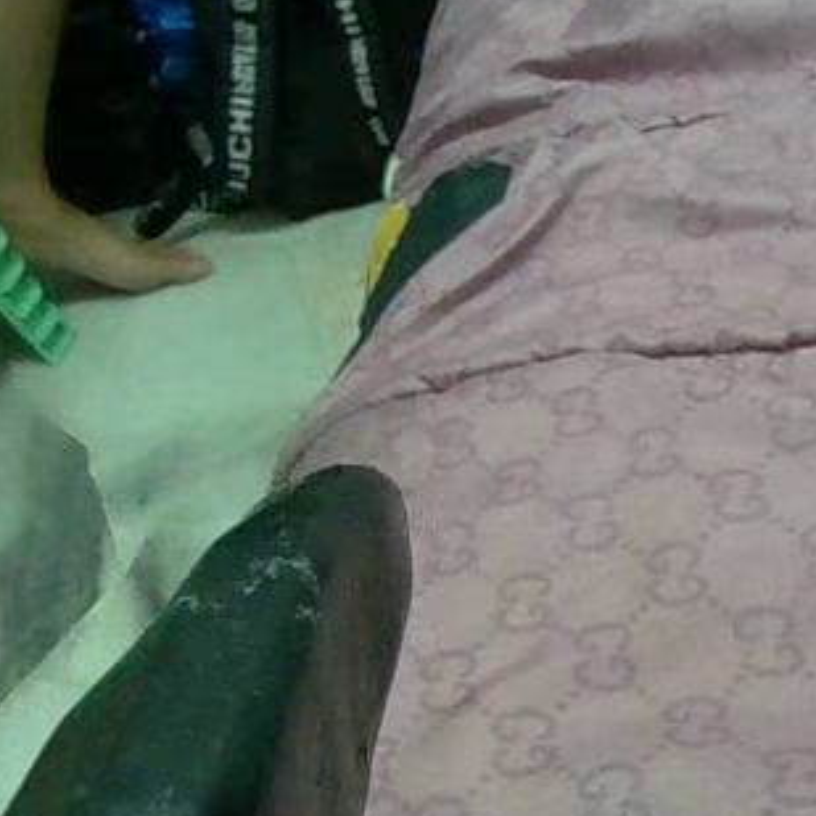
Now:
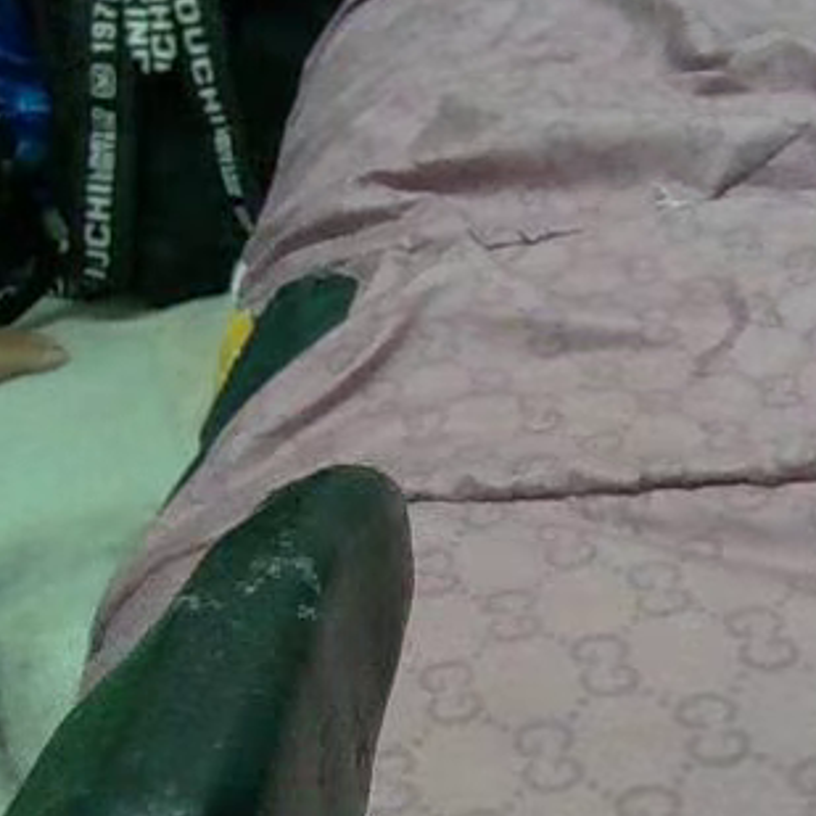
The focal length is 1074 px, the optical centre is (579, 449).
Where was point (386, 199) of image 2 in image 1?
[538, 88]
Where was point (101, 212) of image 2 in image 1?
[244, 124]
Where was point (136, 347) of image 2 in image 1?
[275, 258]
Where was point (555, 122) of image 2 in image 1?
[706, 6]
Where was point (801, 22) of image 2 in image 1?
out of view
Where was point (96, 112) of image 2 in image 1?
[237, 25]
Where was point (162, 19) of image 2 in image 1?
out of view
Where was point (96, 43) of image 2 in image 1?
out of view
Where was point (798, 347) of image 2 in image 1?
out of view
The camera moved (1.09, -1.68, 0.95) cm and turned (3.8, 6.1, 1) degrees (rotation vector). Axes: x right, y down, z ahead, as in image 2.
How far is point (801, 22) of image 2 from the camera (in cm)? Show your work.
Same point in image 1: out of view, so can't triangulate
Depth: about 48.8 cm
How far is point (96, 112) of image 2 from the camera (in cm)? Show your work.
Same point in image 1: (237, 25)
Lens distortion: small
Corrected for the turn = (237, 25) rotated by (-3.8, -6.1, -1) degrees = (109, 97)
Disparity in y = 97 - 112 = -15 px
Pixels from centre = 97 - 449 = -352 px
Depth = (focal length * move down - pixels from centre * move ahead) / disparity = (1074 * (-1.68) - (-352) * 0.95) / (-15) = (-1804.32 - (-334.4)) / (-15) = -1469.92 / (-15) = 98.0 cm
